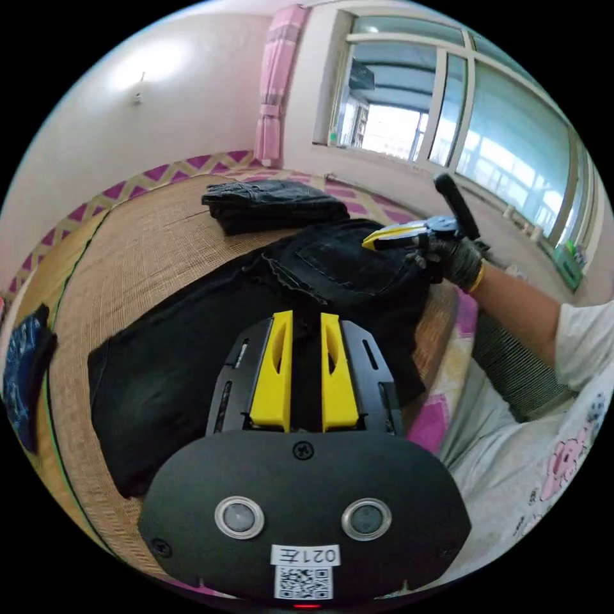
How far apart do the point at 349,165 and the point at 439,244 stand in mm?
1246

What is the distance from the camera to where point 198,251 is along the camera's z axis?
1.137 ft

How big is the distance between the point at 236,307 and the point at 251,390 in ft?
0.62

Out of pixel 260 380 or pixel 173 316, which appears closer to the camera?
pixel 260 380

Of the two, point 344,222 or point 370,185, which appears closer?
point 344,222

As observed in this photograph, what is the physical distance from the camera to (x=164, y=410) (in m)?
0.13

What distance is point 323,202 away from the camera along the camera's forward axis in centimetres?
44.5

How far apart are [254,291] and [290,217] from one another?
0.915ft

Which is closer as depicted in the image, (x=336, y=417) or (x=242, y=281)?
(x=336, y=417)

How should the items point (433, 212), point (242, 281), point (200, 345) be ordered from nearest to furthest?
point (200, 345)
point (242, 281)
point (433, 212)

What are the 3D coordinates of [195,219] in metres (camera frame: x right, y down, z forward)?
(-0.372, -0.300, 0.465)

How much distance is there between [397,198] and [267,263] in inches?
43.69

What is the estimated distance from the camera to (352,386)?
73 millimetres

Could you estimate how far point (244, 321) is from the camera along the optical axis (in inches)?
8.87

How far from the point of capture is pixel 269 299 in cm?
25.2

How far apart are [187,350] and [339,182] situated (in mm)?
1414

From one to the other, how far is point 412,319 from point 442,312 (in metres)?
0.12

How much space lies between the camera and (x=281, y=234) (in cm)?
42.3

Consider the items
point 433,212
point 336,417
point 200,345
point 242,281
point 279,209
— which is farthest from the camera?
point 433,212

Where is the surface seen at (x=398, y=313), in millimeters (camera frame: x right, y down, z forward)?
(140, 2, 269)

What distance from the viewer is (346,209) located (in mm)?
487

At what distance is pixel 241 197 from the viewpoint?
0.36 m

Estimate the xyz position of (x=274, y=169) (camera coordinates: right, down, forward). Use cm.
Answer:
(-35.8, -138.9, 140.5)
